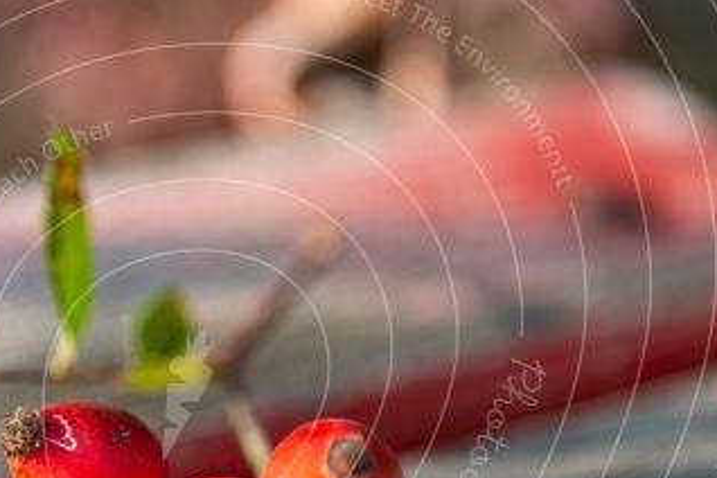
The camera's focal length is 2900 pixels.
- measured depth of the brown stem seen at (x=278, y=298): 30.7 cm
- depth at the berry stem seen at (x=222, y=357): 29.0 cm
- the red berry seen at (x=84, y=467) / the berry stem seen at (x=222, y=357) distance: 5.4 cm
